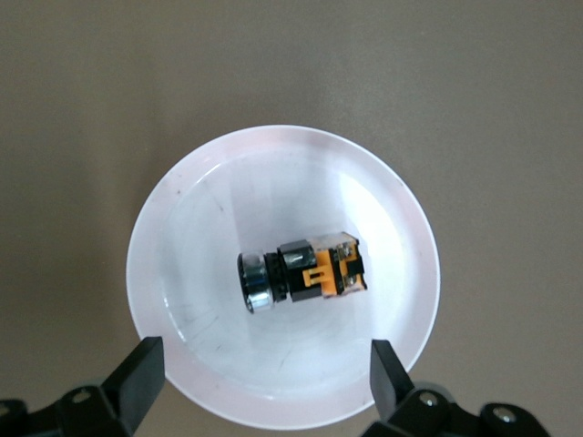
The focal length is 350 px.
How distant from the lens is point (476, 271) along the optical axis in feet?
0.726

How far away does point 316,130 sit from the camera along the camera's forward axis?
201 mm

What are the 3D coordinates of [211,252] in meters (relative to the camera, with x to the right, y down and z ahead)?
(-0.052, 0.021, 0.224)

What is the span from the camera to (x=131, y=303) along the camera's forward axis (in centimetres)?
21.4

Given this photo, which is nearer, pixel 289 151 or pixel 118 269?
pixel 289 151

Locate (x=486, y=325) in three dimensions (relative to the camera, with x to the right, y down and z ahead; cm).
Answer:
(12.4, 6.8, 22.5)

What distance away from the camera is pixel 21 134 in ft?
0.732

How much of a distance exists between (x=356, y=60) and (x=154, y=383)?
19.8cm

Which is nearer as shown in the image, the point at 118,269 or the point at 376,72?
the point at 376,72

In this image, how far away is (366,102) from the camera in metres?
0.211

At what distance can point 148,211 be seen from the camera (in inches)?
8.37

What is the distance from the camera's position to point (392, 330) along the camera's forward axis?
0.722ft

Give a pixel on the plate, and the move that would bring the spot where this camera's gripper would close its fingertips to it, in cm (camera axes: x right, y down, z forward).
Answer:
[182, 228], offset (-5.9, -5.4, 5.8)

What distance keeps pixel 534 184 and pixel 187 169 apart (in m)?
0.210

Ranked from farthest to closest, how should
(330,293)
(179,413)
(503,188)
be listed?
(179,413) → (503,188) → (330,293)

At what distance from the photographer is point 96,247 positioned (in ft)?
0.755

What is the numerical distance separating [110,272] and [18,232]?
0.067 m
